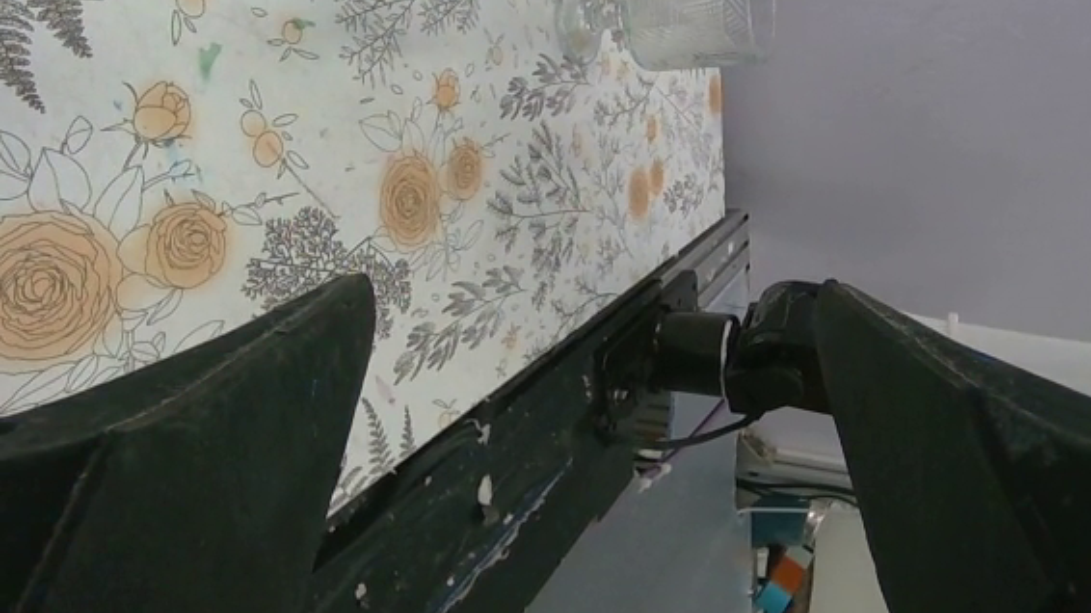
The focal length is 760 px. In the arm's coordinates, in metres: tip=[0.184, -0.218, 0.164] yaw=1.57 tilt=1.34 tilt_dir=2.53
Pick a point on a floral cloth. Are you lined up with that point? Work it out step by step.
Floral cloth: pixel (284, 72)
Spot straight below the gripper: (107, 279)
Gap right in the picture ~ 0.057 m
Gap up in the picture ~ 0.068 m
Picture right, in the arm's axes = (cos(yaw), sin(yaw)) = (cos(1.57), sin(1.57)) = (0.001, 1.000)
Picture up, in the arm's axes = (-sin(yaw), cos(yaw)) = (-1.000, 0.001)
Move = gap right * picture right + gap up * picture up = 0.057 * (0.001, 1.000) + 0.068 * (-1.000, 0.001) = (-0.068, 0.057) m
New position = tip + move = (0.184, -0.218) + (-0.068, 0.057) = (0.116, -0.161) m
Length of the move = sqrt((-0.068)**2 + 0.057**2) = 0.089 m
Lined up (within 0.02 m)? 0.089 >= 0.02, so no
